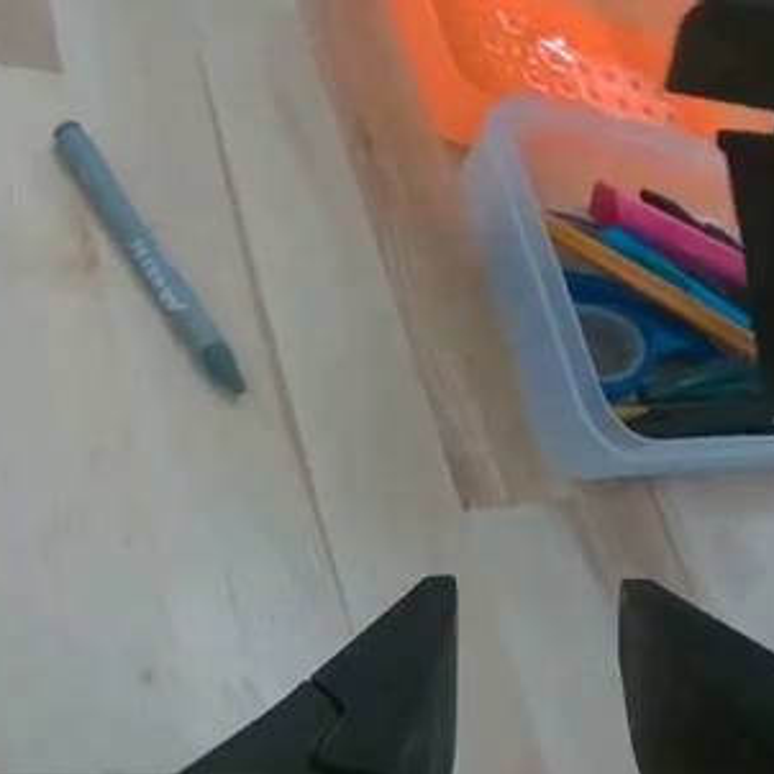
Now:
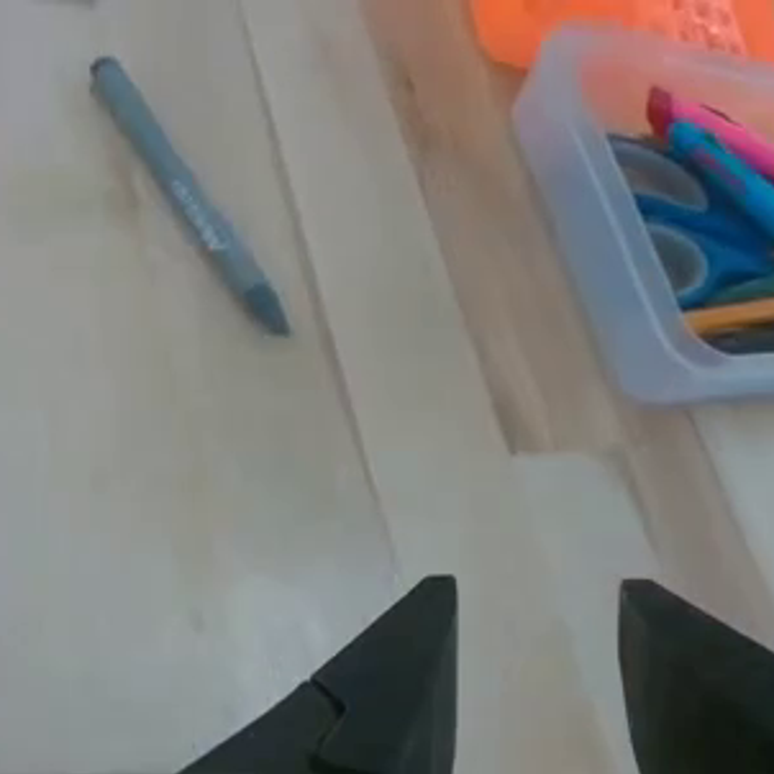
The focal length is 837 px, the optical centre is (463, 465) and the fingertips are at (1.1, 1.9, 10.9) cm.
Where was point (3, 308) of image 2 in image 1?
out of view
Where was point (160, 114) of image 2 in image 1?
[122, 176]
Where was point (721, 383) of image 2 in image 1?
[645, 464]
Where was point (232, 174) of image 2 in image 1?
[191, 232]
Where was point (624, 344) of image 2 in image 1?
[549, 425]
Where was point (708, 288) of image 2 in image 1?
[646, 368]
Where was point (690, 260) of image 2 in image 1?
[629, 340]
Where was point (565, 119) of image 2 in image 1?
[505, 192]
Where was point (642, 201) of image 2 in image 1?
[575, 282]
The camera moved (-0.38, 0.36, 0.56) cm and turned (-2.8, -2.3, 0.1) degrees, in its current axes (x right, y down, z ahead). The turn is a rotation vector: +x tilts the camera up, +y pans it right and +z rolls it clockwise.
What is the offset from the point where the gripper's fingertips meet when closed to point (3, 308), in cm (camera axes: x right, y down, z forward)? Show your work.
Match in image 1: out of view, so can't triangulate
Depth by eye: about 18.5 cm
Right of the camera = (x - centre x) * depth / focal length = (3 - 463) * 18.5 / 837 = -10.2 cm
Down from the camera = (y - centre y) * depth / focal length = (308 - 465) * 18.5 / 837 = -3.5 cm
Offset = (right, down, depth) - fingertips = (-10.2, -3.5, 18.5) - (1.1, 1.9, 10.9) = (-11.3, -5.4, 7.6) cm
Would closing now pinch that exact spot? no
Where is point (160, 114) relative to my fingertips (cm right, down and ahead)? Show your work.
Match in image 1: (122, 176)
Lens distortion: small
Without the rotation = (122, 176) rotated by (2.8, 2.3, -0.1) degrees = (154, 135)
Disparity in y = 135 - 114 = 21 px
Pixels from centre = 135 - 465 = -330 px
Depth = (focal length * move down - pixels from centre * move ahead) / disparity = (837 * 0.36 - (-330) * 0.56) / 21 = (301.32 - (-184.8)) / 21 = 486.12 / 21 = 23.1 cm
Right of the camera: about -8.5 cm
Down from the camera: about -9.8 cm
Offset = (right, down, depth) - fingertips = (-8.5, -9.8, 23.1) - (1.1, 1.9, 10.9) = (-9.6, -11.7, 12.2) cm
Would closing now pinch that exact spot? no
